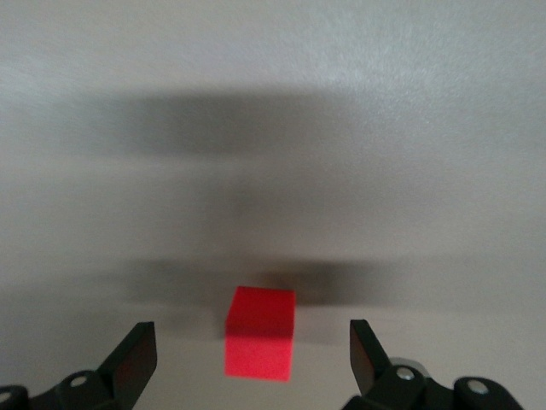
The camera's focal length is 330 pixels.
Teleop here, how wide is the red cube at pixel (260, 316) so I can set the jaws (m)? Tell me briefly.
About 0.033 metres.
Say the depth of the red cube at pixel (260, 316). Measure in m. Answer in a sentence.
The depth is 0.172 metres.
